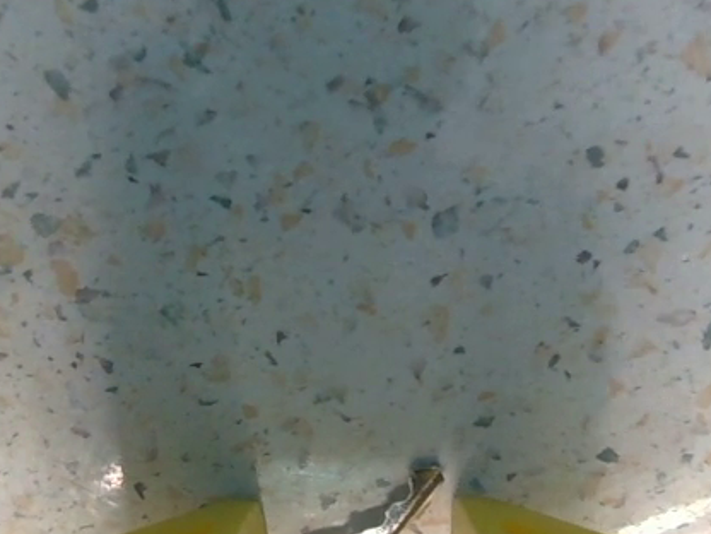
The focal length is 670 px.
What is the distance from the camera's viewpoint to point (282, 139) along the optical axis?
0.07 meters

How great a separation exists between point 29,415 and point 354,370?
4.2 cm

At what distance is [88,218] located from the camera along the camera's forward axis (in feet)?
0.25

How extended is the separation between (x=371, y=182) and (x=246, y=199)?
0.046ft

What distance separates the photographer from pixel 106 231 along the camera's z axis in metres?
0.08

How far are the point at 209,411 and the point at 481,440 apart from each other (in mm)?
35

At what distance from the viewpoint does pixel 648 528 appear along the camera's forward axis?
0.306ft

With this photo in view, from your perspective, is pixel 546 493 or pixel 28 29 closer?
pixel 28 29

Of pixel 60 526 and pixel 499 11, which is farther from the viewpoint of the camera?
pixel 60 526

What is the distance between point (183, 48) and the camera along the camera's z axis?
0.07 metres

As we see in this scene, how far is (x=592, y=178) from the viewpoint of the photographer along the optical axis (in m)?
0.08

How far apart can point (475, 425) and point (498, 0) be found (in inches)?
2.00

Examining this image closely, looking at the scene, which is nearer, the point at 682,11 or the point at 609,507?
the point at 682,11

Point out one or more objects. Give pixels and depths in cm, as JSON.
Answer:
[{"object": "key", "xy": [397, 519], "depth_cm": 9.1}]

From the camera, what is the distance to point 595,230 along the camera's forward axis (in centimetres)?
7.8

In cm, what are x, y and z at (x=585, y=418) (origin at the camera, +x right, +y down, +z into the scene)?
(3.0, 2.0, 8.7)

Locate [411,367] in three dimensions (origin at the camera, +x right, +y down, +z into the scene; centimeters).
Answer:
(0.7, 1.2, 8.3)

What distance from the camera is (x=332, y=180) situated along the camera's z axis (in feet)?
0.25
